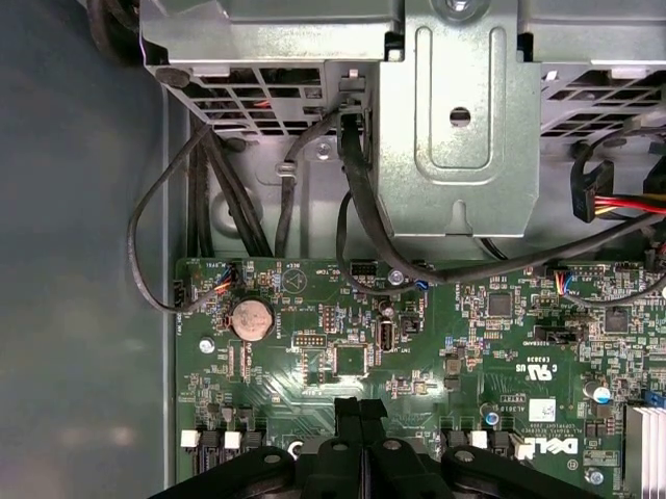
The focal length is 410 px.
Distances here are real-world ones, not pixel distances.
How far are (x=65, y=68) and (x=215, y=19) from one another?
0.050 meters

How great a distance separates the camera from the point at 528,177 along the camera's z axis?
122mm

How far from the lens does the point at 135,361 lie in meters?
0.173

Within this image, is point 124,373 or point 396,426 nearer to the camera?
point 124,373

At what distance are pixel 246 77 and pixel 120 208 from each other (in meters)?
0.071

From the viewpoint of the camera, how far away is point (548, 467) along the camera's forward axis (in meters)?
0.205

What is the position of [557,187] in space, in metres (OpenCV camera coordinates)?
(0.119, -0.035, 0.216)

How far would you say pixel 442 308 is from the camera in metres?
0.205

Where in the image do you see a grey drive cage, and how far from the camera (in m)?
(457, 124), 0.124 m

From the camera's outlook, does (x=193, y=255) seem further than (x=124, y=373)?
Yes

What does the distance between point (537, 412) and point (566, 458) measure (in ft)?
0.093

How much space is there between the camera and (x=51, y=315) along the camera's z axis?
122 millimetres

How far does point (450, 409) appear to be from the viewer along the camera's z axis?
8.09 inches

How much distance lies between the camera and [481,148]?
0.122 m

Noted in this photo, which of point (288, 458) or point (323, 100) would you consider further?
point (323, 100)

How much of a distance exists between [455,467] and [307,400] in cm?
11.3

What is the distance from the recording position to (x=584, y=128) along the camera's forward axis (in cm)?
19.2

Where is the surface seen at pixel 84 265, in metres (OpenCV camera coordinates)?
(-0.084, 0.004, 0.138)
